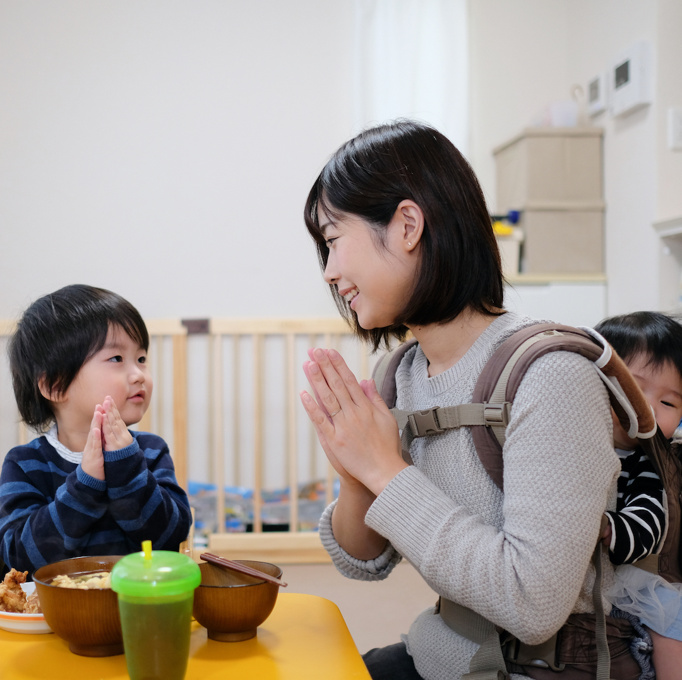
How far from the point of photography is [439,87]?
8.75 ft

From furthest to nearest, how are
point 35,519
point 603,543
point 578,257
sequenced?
point 578,257 > point 35,519 > point 603,543

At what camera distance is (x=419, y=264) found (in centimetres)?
86

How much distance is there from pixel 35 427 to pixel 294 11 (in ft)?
7.14

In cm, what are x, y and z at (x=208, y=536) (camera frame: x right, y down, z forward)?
(-50, 74, 251)

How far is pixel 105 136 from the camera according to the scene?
8.91 ft

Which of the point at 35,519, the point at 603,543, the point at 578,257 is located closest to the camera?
the point at 603,543

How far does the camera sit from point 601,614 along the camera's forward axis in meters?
0.77

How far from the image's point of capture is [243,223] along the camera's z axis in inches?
109

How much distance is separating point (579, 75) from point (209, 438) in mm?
2135

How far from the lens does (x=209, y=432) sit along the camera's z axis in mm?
2768

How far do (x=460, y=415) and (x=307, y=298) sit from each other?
202cm

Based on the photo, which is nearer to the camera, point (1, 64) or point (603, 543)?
point (603, 543)

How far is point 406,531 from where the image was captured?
2.38 feet

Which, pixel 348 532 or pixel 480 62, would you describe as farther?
pixel 480 62

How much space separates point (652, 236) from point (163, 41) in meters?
2.04

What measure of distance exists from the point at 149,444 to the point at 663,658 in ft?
2.82

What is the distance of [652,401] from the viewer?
3.54 ft

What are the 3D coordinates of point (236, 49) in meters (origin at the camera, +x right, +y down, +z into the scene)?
(-0.43, -1.20, 2.73)

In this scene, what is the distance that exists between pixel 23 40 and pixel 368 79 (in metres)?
1.39

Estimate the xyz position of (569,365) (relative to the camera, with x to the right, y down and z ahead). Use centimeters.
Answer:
(26, 3, 74)

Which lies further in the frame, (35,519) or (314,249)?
(314,249)

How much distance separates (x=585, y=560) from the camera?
2.28ft
